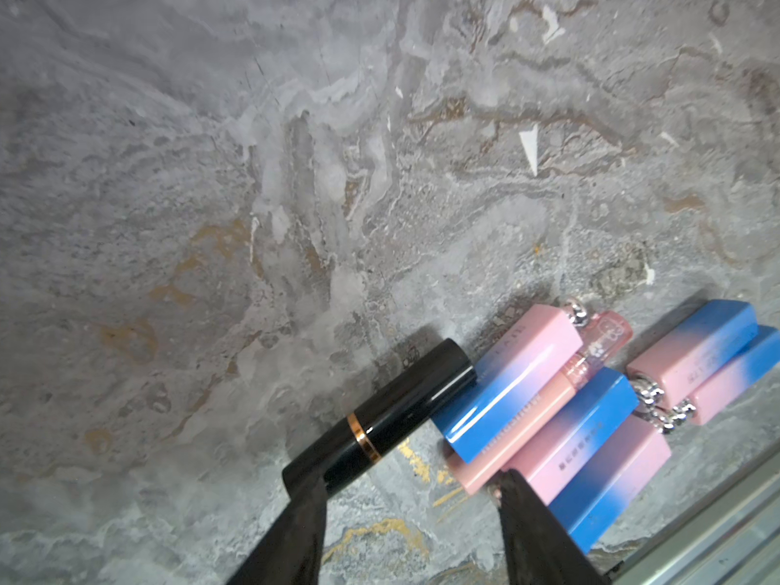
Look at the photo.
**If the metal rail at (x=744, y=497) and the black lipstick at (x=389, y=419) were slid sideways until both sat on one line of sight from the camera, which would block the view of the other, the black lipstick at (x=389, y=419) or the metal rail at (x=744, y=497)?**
The black lipstick

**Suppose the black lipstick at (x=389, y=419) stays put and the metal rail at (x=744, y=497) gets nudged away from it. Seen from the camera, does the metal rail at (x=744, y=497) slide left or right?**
Right

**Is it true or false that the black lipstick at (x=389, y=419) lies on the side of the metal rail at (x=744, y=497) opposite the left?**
False

